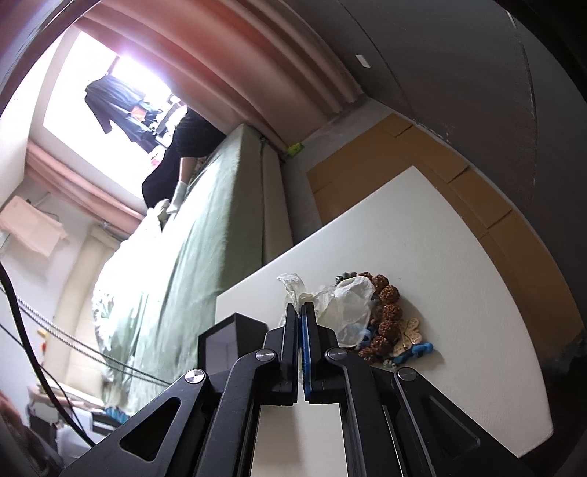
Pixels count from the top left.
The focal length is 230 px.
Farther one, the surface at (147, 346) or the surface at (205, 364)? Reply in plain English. Of the surface at (147, 346) and the surface at (205, 364), the one with the larger depth is the surface at (147, 346).
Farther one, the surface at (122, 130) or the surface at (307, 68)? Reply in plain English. Of the surface at (122, 130) and the surface at (307, 68), the one with the larger depth is the surface at (122, 130).
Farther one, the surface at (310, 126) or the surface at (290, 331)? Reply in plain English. Of the surface at (310, 126) and the surface at (290, 331), the one with the larger depth is the surface at (310, 126).
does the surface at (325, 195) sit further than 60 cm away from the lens Yes.
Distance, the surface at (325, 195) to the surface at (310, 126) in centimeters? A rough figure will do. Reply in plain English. The surface at (325, 195) and the surface at (310, 126) sit about 69 cm from each other.
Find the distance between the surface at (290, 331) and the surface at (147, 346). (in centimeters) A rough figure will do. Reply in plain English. Taking depth into account, the surface at (290, 331) and the surface at (147, 346) are 85 cm apart.
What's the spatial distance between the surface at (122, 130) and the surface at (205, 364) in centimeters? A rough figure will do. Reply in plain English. Straight-line distance, the surface at (122, 130) to the surface at (205, 364): 225 cm.
